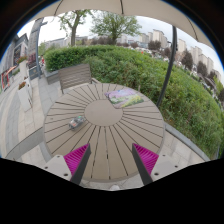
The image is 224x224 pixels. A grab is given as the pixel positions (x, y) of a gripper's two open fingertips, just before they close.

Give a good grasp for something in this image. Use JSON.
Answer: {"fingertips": [[76, 116], [85, 123]]}

